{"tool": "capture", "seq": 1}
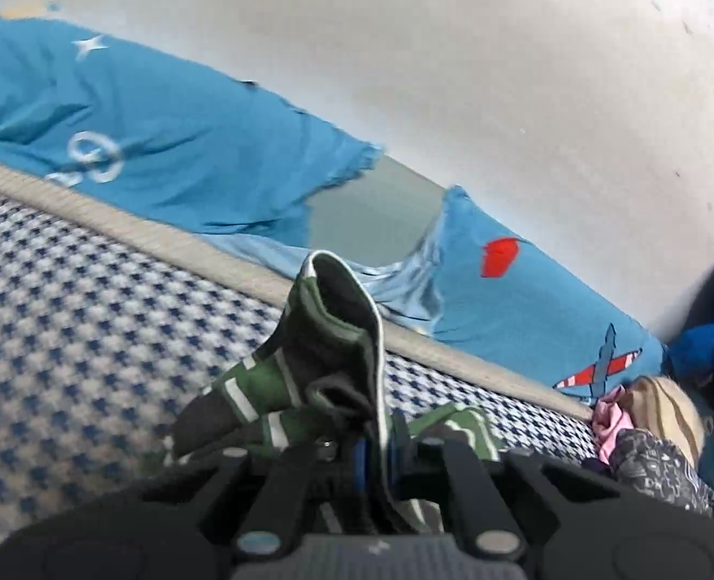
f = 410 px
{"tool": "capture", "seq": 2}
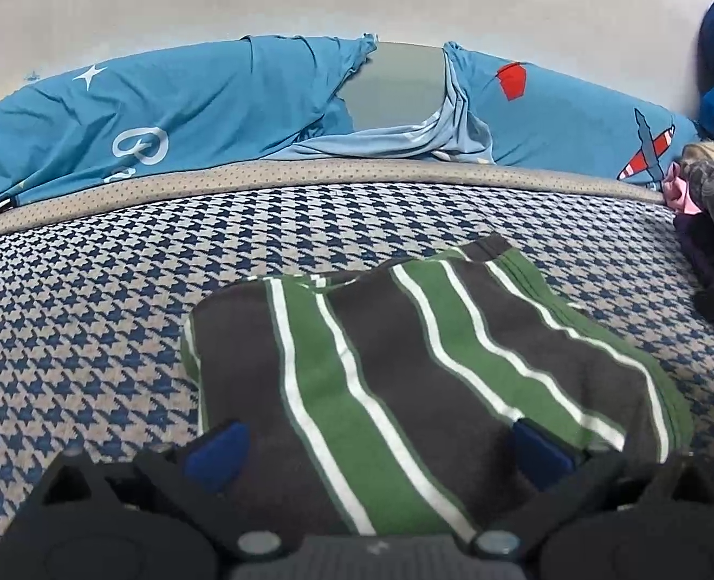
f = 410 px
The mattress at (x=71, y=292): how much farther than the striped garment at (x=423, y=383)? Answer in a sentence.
Relative to the striped garment at (x=423, y=383), the mattress at (x=71, y=292) is further back by 90 mm.
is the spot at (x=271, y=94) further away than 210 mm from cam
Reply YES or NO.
YES.
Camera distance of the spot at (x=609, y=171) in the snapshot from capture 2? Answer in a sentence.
The distance from the camera to the spot at (x=609, y=171) in the snapshot from capture 2 is 535 mm.
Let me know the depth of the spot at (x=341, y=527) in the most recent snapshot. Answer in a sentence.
The camera sees the spot at (x=341, y=527) in the most recent snapshot at a depth of 122 mm.
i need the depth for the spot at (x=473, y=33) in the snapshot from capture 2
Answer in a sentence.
From the lens, the spot at (x=473, y=33) in the snapshot from capture 2 is about 491 mm away.
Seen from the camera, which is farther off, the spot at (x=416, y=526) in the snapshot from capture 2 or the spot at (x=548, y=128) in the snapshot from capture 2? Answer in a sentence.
Between the spot at (x=548, y=128) in the snapshot from capture 2 and the spot at (x=416, y=526) in the snapshot from capture 2, the one that lies farther from the camera is the spot at (x=548, y=128) in the snapshot from capture 2.
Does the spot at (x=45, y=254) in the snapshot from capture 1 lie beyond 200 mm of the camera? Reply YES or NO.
YES.
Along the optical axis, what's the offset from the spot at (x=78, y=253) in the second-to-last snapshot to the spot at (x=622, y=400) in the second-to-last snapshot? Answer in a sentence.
The distance from the camera to the spot at (x=622, y=400) in the second-to-last snapshot minus the distance to the spot at (x=78, y=253) in the second-to-last snapshot comes out to 248 mm.
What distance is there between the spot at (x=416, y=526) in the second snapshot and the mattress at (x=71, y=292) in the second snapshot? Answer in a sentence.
In the real scene, the spot at (x=416, y=526) in the second snapshot and the mattress at (x=71, y=292) in the second snapshot are separated by 312 mm, point to point.
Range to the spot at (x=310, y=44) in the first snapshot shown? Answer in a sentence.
From where the picture was taken, the spot at (x=310, y=44) in the first snapshot shown is about 401 mm away.
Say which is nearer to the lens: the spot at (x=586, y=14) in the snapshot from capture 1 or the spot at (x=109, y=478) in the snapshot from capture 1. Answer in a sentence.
Between the spot at (x=586, y=14) in the snapshot from capture 1 and the spot at (x=109, y=478) in the snapshot from capture 1, the lens is nearest to the spot at (x=109, y=478) in the snapshot from capture 1.
